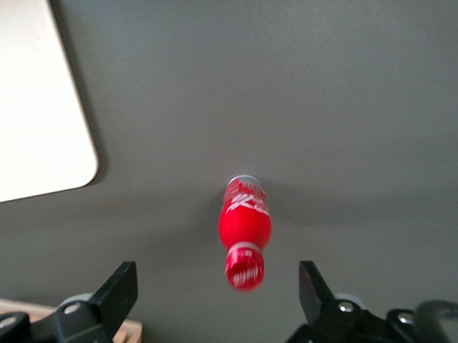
> The bottle at (244, 227) or the surface at (160, 278), farther from camera?
surface at (160, 278)
> camera to the surface at (143, 283) distance pls
Report lengths in cm.
39
> Is the distance from the camera to the surface at (44, 225) smaller than the distance from the camera to the surface at (411, 14)?
No
> Estimate the distance that separates the bottle at (244, 227) and the surface at (334, 315). Report lengths in cm.
14
